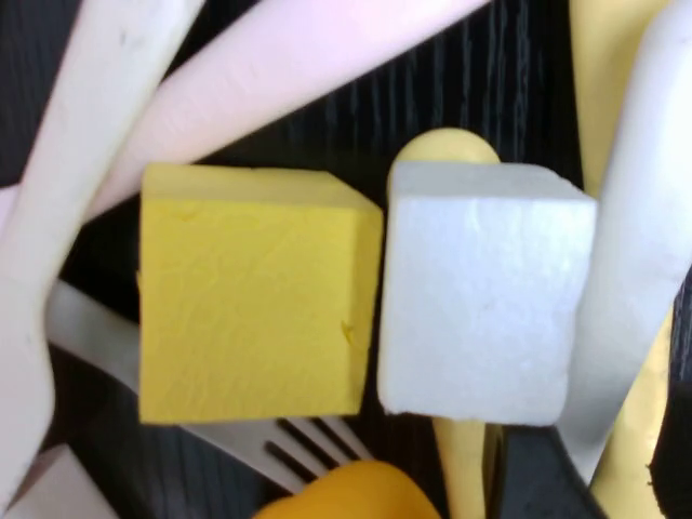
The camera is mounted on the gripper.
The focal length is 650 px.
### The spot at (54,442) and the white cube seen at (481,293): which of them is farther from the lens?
spot at (54,442)

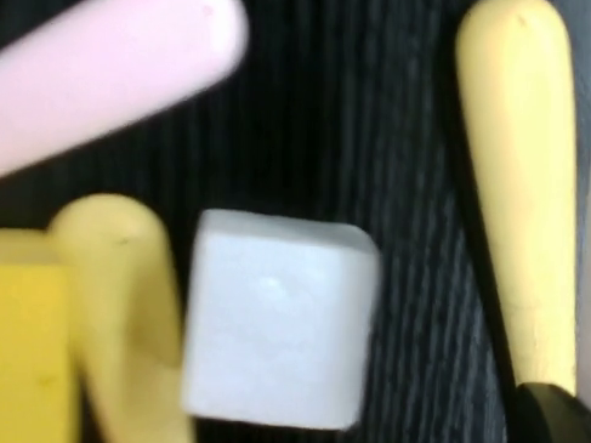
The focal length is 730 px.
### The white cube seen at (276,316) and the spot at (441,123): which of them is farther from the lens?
spot at (441,123)

